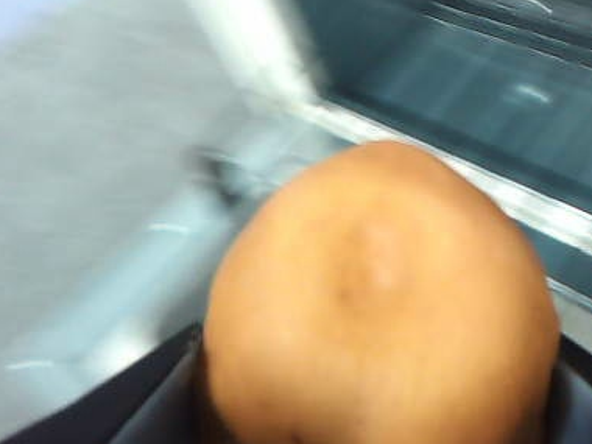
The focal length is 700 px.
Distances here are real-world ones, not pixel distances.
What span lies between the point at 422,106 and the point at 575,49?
0.245 ft

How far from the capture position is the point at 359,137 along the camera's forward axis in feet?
1.021

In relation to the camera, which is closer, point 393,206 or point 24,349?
point 393,206

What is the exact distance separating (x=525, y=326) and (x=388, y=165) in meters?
0.032

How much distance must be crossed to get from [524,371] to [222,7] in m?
0.233

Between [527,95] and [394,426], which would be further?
[527,95]

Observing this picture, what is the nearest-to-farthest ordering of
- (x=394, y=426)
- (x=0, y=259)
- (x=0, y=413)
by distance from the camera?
(x=394, y=426)
(x=0, y=413)
(x=0, y=259)

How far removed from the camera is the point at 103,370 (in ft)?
1.154

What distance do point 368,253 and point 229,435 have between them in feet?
0.110

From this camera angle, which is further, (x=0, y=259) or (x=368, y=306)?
(x=0, y=259)

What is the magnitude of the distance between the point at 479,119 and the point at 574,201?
0.064 metres

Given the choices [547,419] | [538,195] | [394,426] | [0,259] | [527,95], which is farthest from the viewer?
[0,259]

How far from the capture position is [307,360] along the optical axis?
95 millimetres

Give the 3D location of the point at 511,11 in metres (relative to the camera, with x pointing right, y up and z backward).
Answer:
(0.104, 0.102, -0.328)

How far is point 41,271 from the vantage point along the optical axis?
1.334 ft

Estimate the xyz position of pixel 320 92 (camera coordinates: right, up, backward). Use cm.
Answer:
(1.1, 5.9, -31.9)

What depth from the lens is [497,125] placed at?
300mm

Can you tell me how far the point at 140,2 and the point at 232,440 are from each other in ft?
1.575

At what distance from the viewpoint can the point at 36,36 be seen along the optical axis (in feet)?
1.821

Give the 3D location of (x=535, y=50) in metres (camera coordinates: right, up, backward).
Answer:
(0.113, 0.081, -0.321)

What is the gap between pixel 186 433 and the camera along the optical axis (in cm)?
11.6

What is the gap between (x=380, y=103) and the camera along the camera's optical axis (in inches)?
12.92

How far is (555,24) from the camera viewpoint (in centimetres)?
31.6
